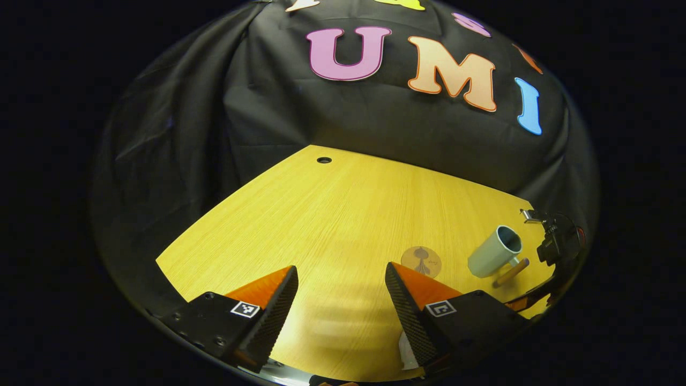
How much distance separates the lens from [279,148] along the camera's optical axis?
2.177ft

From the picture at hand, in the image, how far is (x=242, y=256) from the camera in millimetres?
231

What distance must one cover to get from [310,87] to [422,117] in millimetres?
406

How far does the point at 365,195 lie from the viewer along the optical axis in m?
0.41

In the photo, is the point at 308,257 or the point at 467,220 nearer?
the point at 308,257

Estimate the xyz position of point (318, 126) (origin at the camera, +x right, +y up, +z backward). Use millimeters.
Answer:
(-93, 300, -581)

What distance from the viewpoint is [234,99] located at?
0.54 m

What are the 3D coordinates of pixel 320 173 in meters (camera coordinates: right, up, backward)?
(-0.067, 0.080, -0.492)

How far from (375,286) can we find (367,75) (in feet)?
2.04

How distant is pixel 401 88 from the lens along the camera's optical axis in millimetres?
415

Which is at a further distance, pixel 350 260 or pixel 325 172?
pixel 325 172

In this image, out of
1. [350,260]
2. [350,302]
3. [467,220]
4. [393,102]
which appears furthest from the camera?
[393,102]

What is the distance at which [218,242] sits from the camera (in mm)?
245

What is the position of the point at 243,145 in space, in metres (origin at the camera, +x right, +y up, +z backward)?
(-0.478, 0.283, -0.678)

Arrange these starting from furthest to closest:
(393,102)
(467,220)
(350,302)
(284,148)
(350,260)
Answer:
(284,148) → (393,102) → (467,220) → (350,260) → (350,302)

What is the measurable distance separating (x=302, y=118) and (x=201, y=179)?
54.3cm

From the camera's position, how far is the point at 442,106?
1.340ft

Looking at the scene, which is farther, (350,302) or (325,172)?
(325,172)

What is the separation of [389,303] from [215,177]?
87.3 cm

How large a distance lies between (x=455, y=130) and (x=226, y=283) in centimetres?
72.8

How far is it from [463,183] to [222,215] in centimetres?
74.2

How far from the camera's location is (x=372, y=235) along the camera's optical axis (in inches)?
11.71

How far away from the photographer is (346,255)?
10.08 inches
